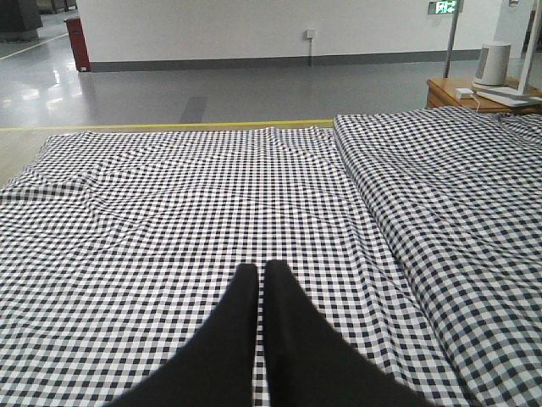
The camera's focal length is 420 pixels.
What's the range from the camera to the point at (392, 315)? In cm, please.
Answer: Maybe 70.2 centimetres.
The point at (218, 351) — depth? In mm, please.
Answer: Maybe 74 millimetres.
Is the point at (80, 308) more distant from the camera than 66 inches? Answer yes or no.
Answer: no
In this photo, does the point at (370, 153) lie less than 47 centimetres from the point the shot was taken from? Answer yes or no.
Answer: no
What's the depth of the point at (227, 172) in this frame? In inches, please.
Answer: I'd say 48.3 inches.
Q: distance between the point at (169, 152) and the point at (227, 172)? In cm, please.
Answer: Around 25.9 centimetres, point to point.
